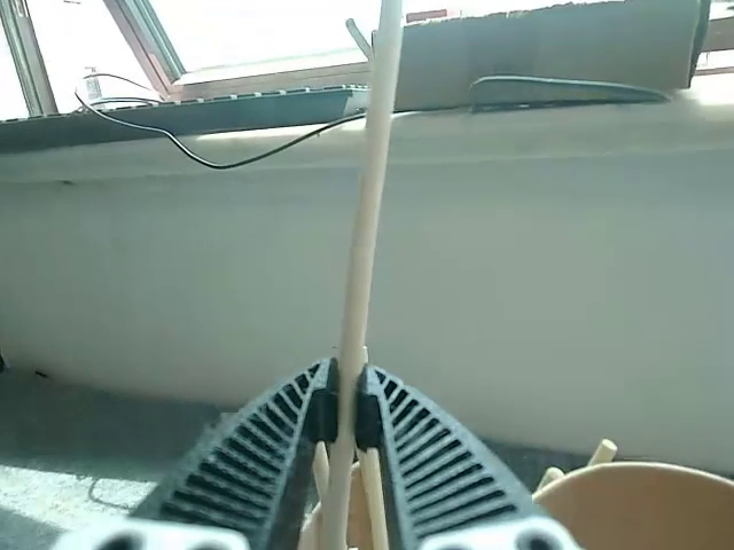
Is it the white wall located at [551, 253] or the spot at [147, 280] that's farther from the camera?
the spot at [147, 280]
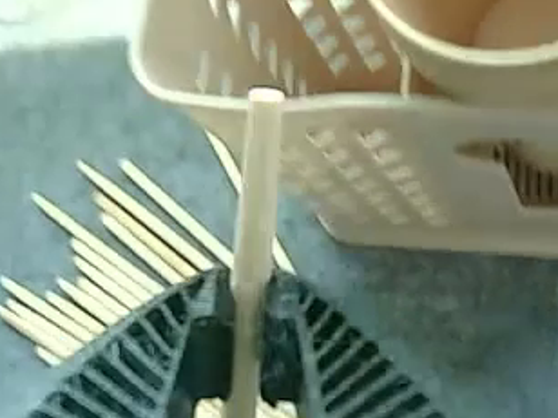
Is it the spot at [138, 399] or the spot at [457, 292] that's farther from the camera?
the spot at [457, 292]
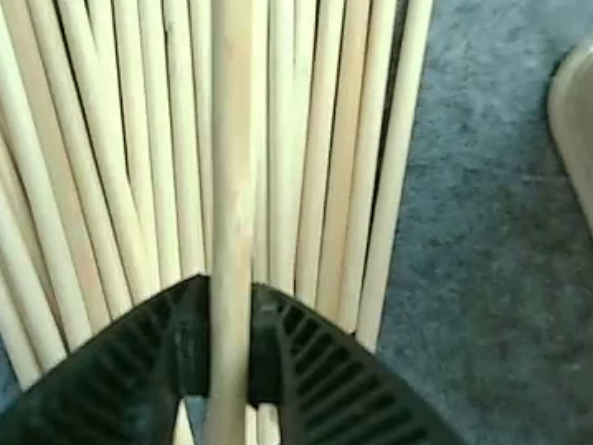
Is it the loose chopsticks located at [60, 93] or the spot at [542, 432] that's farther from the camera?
the spot at [542, 432]
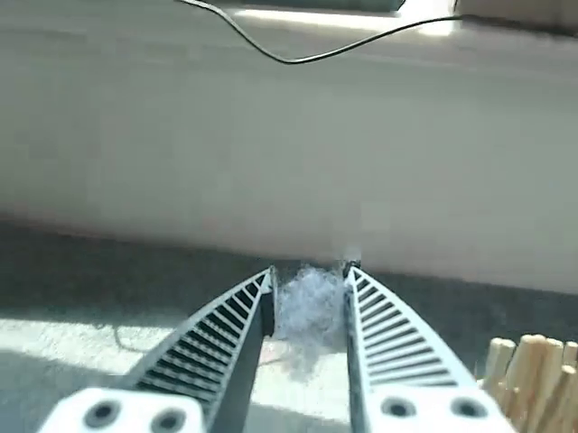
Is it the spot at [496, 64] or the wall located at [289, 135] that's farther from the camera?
the wall located at [289, 135]
